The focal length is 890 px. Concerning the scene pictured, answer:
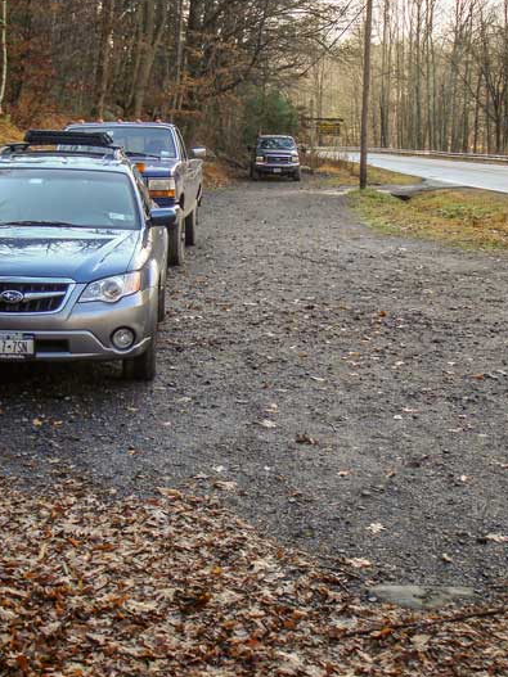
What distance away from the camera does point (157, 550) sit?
416cm

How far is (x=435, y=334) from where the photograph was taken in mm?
8911

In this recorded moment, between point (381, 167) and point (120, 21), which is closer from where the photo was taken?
point (120, 21)

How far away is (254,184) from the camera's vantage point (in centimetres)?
3473

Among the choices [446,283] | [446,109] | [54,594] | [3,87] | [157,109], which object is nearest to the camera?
[54,594]

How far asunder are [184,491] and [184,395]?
6.14ft

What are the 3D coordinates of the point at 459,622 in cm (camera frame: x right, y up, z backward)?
(81, -112, -361)

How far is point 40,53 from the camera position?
2065 centimetres

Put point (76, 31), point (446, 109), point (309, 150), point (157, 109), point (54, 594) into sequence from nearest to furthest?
point (54, 594), point (76, 31), point (157, 109), point (309, 150), point (446, 109)

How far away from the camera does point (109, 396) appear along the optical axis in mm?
6559

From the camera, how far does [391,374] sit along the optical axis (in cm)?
743

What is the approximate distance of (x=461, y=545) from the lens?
432 cm

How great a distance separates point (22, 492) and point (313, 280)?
7898mm

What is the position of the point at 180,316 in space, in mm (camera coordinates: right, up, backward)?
(-793, 238, -9625)

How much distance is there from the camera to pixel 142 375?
683 cm

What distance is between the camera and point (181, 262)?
43.0 feet

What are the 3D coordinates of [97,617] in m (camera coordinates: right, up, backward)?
(-0.61, -1.08, -3.52)

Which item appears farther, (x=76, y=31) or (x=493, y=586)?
(x=76, y=31)

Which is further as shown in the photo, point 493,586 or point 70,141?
point 70,141

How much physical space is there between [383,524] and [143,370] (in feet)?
9.18

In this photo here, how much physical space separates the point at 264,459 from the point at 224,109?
33.4 metres

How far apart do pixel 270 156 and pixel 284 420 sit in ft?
101

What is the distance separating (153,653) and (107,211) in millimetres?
4923
